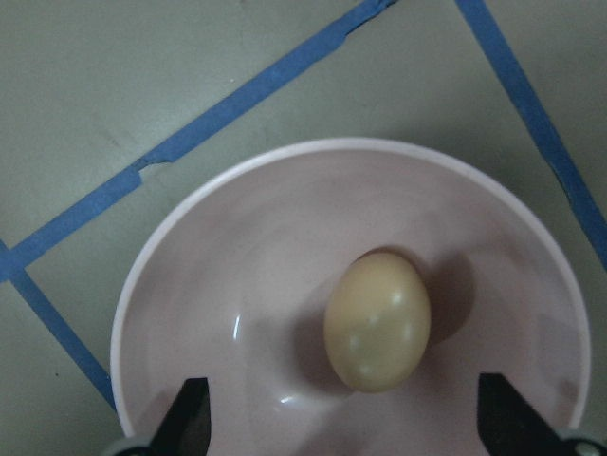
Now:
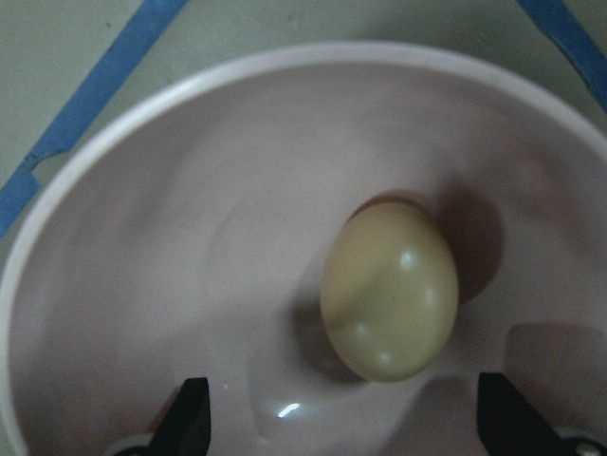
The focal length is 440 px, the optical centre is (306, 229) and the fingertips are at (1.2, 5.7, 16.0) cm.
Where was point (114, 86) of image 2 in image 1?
[222, 124]
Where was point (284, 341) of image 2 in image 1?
[288, 347]
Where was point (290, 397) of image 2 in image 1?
[284, 392]
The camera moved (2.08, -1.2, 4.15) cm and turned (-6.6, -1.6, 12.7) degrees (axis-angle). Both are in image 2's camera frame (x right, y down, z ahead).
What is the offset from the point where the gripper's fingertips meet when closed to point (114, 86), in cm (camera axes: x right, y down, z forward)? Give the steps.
Match in image 1: (222, 124)
Lens distortion: small
With the camera's turn undone = (222, 124) rotated by (6.6, 1.6, -12.7) degrees = (205, 90)
Disparity in x = 205 - 114 = 91 px
Pixels from centre = 205 - 306 = -101 px
Depth = (focal length * move right - pixels from centre * move ahead) / disparity = (440 * 2.08 - (-101) * 4.15) / 91 = (915.2 - (-419.15)) / 91 = 1334.35 / 91 = 14.7 cm
Right of the camera = (x - centre x) * depth / focal length = (114 - 306) * 14.7 / 440 = -6.4 cm
Down from the camera = (y - centre y) * depth / focal length = (86 - 229) * 14.7 / 440 = -4.8 cm
Offset = (right, down, depth) - fingertips = (-6.4, -4.8, 14.7) - (1.2, 5.7, 16.0) = (-7.6, -10.5, -1.3) cm
If I closed now, would that point be between the fingertips? no
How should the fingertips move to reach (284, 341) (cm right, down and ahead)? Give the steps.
Match in image 1: (288, 347)
Lens distortion: small
With the camera's turn undone = (288, 347) rotated by (6.6, 1.6, -12.7) degrees = (321, 294)
Disparity in y = 294 - 341 = -47 px
Pixels from centre = 294 - 229 = 65 px
Depth = (focal length * move down - pixels from centre * move ahead) / disparity = (440 * (-1.2) - 65 * 4.15) / (-47) = (-528 - 269.75) / (-47) = -797.75 / (-47) = 17.0 cm
Right of the camera = (x - centre x) * depth / focal length = (284 - 306) * 17.0 / 440 = -0.8 cm
Down from the camera = (y - centre y) * depth / focal length = (341 - 229) * 17.0 / 440 = 4.3 cm
Offset = (right, down, depth) - fingertips = (-0.8, 4.3, 17.0) - (1.2, 5.7, 16.0) = (-2.0, -1.4, 1.0) cm
If I closed now, would that point be between the fingertips? maybe
